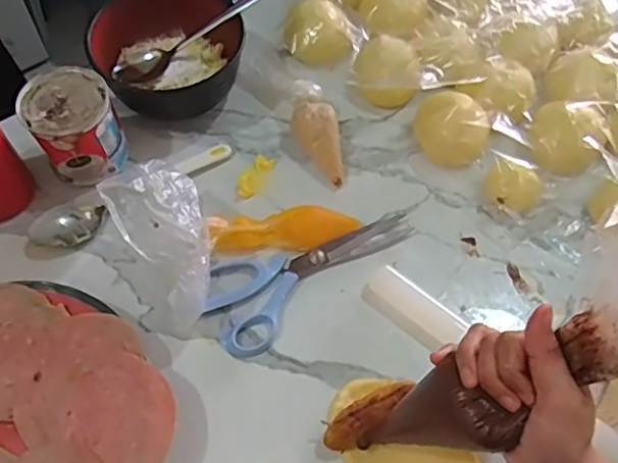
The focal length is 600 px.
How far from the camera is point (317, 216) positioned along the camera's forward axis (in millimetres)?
532

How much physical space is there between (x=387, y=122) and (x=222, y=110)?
0.541 ft

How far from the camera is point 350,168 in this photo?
0.572m

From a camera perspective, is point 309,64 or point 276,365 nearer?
point 276,365

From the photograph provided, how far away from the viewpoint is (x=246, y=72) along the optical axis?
0.602m

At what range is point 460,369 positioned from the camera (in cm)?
36.4

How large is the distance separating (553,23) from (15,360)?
1.889ft

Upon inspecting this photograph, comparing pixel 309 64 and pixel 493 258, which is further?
pixel 309 64

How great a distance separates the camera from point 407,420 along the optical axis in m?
0.403

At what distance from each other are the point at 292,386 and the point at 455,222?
0.208 metres

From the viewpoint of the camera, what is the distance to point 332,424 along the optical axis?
44.1 cm

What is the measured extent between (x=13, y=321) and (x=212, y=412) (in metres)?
0.172

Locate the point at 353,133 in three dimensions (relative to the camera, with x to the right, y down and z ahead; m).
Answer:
(0.044, -0.097, 0.595)

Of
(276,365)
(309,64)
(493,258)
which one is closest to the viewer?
(276,365)

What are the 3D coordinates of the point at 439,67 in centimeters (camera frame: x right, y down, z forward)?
(12.0, -15.2, 55.6)

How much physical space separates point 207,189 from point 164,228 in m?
0.128

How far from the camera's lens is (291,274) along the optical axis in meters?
0.508

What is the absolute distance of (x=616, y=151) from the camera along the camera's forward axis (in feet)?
1.773

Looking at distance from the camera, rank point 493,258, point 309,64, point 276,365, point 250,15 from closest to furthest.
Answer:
1. point 276,365
2. point 493,258
3. point 309,64
4. point 250,15

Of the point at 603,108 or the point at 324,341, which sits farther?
the point at 603,108

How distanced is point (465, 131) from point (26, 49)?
4.731 feet

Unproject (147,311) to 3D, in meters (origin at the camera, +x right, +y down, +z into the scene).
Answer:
(-0.135, 0.067, 0.502)

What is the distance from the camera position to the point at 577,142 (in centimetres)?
54.1
